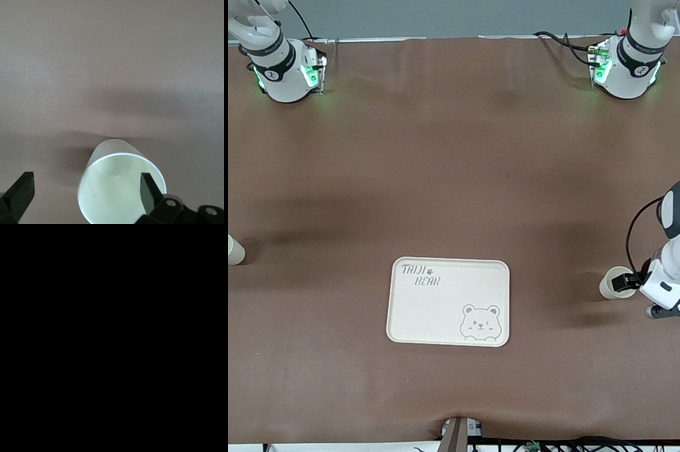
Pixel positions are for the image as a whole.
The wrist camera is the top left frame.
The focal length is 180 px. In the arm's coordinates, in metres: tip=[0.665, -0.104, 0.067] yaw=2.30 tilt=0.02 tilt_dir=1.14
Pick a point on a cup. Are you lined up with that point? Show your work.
Cup: pixel (115, 187)
Where the gripper would land: (87, 181)
Error right in the image ≈ 0.032 m
Error up in the image ≈ -0.035 m
Image right, in the arm's axes = (cos(yaw), sin(yaw)) = (cos(2.30), sin(2.30)) = (-0.666, 0.746)
Image up, in the arm's axes = (-sin(yaw), cos(yaw)) = (-0.746, -0.666)
Move = error right * image right + error up * image up = 0.032 * (-0.666, 0.746) + (-0.035) * (-0.746, -0.666) = (0.005, 0.047) m
New position = tip + move = (0.665, -0.104) + (0.005, 0.047) = (0.670, -0.057) m
Distance to move = sqrt(0.005^2 + 0.047^2) = 0.047 m
Lined up (within 0.02 m)? 0.047 >= 0.02, so no
